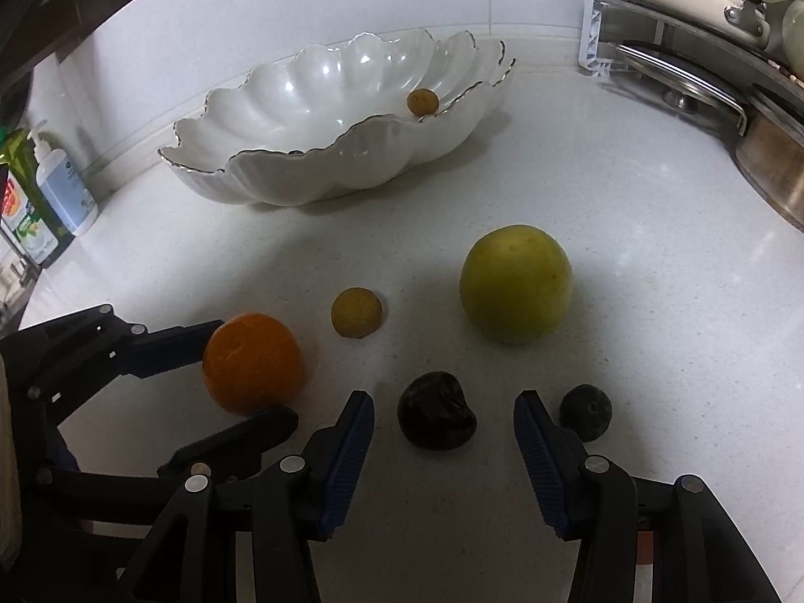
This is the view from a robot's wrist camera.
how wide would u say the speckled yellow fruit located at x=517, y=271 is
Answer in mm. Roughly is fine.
46 mm
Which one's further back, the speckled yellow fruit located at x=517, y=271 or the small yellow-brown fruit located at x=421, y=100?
the small yellow-brown fruit
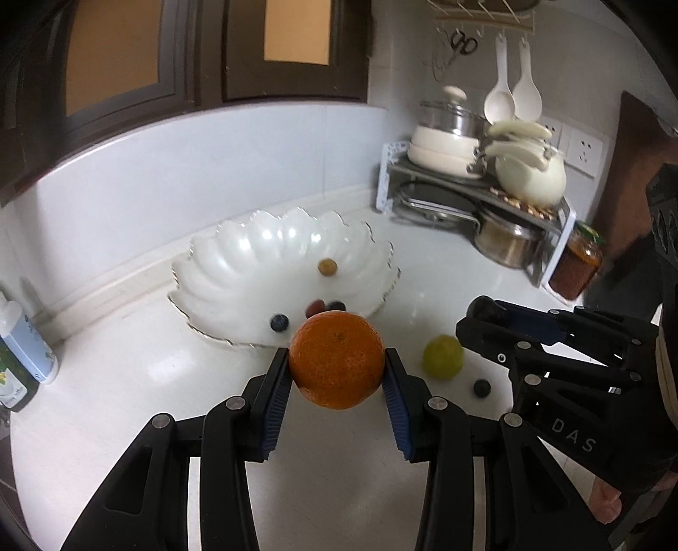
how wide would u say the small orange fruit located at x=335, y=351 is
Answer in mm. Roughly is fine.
40 mm
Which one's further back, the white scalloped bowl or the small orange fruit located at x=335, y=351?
the white scalloped bowl
